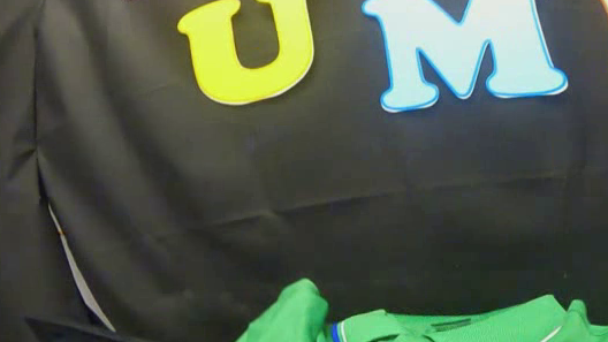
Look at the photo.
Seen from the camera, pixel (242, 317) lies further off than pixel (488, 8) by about 11.0 inches.
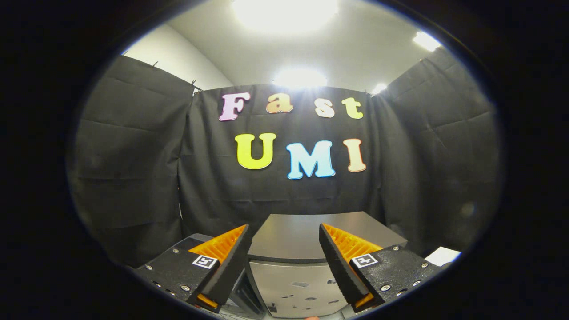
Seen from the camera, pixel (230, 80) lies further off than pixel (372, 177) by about 44.6 inches.
